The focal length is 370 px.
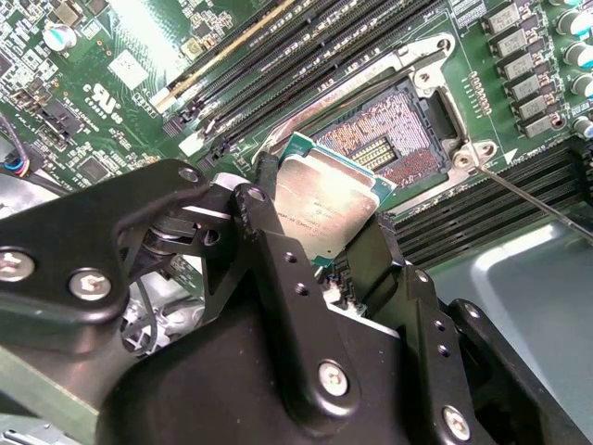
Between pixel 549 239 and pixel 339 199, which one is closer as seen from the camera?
pixel 339 199

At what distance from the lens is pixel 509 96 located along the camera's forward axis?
0.161m

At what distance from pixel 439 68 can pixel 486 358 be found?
0.114 m

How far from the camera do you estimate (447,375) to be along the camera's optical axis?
0.256 ft

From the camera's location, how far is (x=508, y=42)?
142mm

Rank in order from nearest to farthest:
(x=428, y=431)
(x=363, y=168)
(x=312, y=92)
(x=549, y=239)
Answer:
1. (x=428, y=431)
2. (x=363, y=168)
3. (x=312, y=92)
4. (x=549, y=239)

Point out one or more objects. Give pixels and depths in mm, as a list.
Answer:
- cpu (326, 197): 143 mm

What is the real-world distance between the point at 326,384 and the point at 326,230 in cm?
9.5

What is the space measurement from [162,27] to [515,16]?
0.138 m

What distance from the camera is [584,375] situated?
14.9 centimetres

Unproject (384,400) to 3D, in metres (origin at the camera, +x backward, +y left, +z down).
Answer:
(-0.071, -0.017, 0.035)

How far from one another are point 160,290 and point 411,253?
17.1 centimetres

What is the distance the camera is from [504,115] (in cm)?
16.6

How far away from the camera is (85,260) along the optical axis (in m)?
0.066

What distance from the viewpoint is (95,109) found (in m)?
0.167

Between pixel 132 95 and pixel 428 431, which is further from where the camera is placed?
pixel 132 95

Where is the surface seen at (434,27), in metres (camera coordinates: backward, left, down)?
(-0.146, -0.056, -0.077)

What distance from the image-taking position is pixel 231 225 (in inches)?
4.42
